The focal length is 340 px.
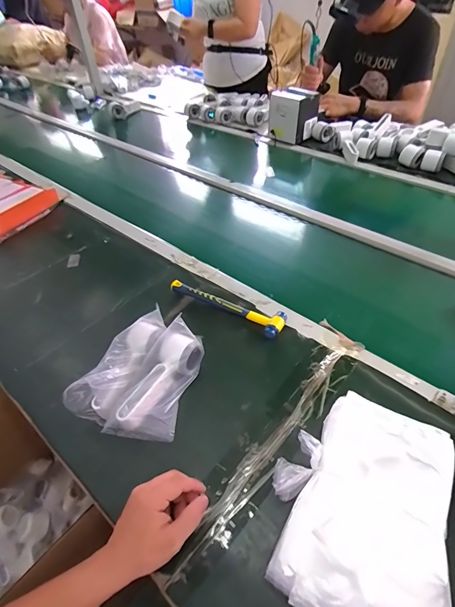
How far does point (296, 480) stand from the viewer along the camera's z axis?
41.4cm

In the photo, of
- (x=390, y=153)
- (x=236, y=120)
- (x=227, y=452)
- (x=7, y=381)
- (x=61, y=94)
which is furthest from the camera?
(x=61, y=94)

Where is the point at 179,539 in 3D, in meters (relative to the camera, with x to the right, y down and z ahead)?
(-0.053, 0.258, 0.368)

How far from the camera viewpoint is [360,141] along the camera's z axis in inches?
42.80

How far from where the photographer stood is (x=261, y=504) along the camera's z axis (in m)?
0.43

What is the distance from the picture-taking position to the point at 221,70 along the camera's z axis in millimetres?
1617

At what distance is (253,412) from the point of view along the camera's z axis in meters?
0.52

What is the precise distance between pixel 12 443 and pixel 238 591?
69.3 cm

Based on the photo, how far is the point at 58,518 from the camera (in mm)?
784

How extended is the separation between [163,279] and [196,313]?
0.12 m

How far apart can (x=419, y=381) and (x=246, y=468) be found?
30.5 cm

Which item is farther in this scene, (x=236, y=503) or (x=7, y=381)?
(x=7, y=381)

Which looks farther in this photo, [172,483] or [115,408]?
[115,408]

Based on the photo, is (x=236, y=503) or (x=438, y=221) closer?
(x=236, y=503)

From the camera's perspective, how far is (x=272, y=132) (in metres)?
1.22

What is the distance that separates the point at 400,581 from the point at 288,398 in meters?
0.25

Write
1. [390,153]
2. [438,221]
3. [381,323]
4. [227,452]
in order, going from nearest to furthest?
[227,452] → [381,323] → [390,153] → [438,221]

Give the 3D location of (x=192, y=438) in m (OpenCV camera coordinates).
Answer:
(-0.052, 0.204, 0.509)

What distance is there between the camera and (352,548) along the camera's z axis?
0.34m

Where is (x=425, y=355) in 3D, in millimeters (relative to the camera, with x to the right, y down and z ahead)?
(376, 100, 635)

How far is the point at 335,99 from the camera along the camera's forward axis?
1.30 metres

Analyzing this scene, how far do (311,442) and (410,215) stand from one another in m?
2.23

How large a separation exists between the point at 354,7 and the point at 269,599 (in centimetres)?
151.0
